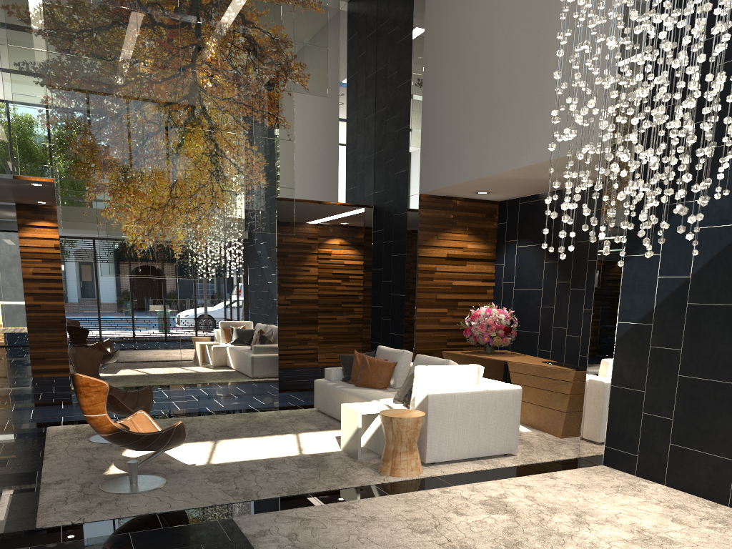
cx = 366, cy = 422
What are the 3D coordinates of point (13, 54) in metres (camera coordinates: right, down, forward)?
(-3.64, -3.79, 6.35)

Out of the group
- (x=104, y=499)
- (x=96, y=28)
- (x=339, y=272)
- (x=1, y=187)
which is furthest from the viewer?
(x=339, y=272)

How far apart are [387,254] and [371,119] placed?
200 centimetres

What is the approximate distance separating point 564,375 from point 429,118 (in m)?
3.77

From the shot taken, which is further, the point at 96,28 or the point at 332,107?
the point at 332,107

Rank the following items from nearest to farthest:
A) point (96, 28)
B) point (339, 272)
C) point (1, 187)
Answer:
point (96, 28) < point (1, 187) < point (339, 272)

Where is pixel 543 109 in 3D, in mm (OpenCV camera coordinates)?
(1727, -3041, 5992)

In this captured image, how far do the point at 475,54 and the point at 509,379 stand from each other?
406cm

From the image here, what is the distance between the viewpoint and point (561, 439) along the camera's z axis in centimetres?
662

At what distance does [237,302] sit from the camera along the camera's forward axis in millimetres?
8752

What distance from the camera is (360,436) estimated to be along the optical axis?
5.62 m

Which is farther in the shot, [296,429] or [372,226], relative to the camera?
[372,226]

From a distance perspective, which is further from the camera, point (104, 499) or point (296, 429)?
point (296, 429)

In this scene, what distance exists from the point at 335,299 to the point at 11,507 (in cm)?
890

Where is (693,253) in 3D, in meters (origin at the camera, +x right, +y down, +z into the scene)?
(2.15, -1.11, 4.04)

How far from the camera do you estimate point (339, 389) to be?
23.6 ft

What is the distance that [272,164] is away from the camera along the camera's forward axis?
25.2ft

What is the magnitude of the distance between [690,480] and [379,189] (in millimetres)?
6274

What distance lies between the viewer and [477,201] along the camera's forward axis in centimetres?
853

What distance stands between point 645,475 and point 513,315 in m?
3.89

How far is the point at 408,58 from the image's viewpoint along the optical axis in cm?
814

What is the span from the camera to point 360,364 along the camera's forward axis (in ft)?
24.1

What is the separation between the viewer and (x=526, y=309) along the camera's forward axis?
8346mm
